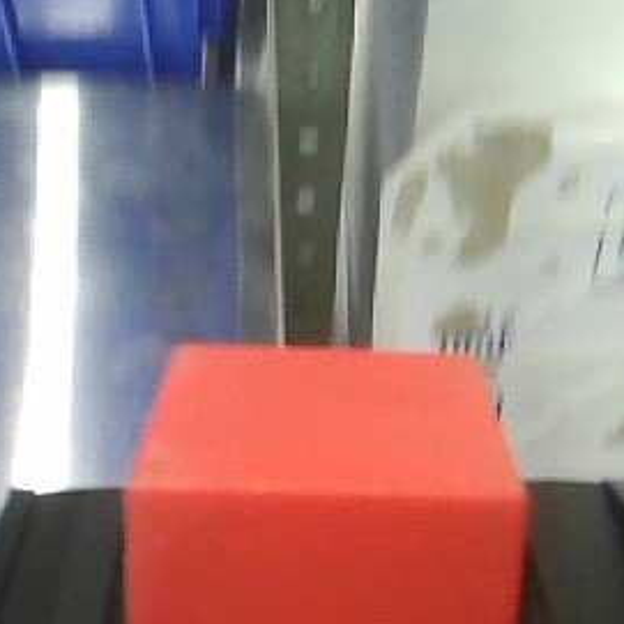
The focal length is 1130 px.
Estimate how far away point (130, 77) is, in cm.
53.6
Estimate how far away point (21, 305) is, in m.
0.42
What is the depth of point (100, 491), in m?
0.11
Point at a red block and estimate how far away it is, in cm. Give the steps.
Position in the image: (330, 505)
Edges: (126, 577), (520, 592)
Size in pixels = √((520 - 126)² + (592 - 577)²) = 394 px
Physical size ≈ 3.5 cm
Distance from the camera = focal length · physical size / size in pixels = 1130 · 3.5 / 394 = 10.0 cm
